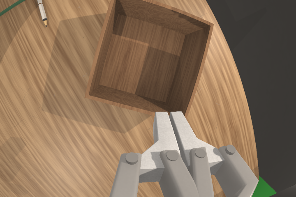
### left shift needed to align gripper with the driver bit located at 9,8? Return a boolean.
true

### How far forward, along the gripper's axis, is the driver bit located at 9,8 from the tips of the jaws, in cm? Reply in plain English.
Looking down the gripper's axis, the fingertips are behind the driver bit located at 9,8 by 20.0cm.

